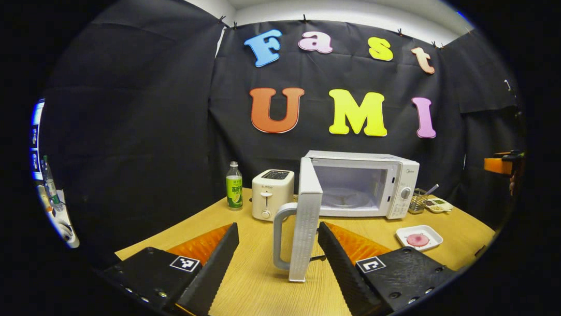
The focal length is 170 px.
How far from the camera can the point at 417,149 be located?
731 millimetres

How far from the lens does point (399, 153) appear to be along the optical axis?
0.760 m

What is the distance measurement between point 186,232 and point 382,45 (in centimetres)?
150.3

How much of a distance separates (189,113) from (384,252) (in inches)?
38.37

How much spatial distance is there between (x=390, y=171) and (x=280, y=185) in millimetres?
363

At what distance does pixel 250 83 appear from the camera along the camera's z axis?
2.930 feet

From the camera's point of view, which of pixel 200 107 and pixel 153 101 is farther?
pixel 200 107

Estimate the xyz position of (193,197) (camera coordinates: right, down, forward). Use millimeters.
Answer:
(-502, 263, 847)

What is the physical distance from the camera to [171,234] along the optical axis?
346 millimetres

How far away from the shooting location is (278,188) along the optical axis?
0.480 meters

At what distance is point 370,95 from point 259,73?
0.676m

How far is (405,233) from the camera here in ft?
1.132

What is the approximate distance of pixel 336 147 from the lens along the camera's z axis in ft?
2.759

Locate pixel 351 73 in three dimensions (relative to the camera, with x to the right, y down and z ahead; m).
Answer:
(0.423, -0.565, 0.796)

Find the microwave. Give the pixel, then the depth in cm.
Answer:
[369,183], 61.0 cm

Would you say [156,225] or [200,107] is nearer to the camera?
[156,225]

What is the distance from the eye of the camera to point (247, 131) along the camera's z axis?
0.905 m

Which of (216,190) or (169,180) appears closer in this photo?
(169,180)
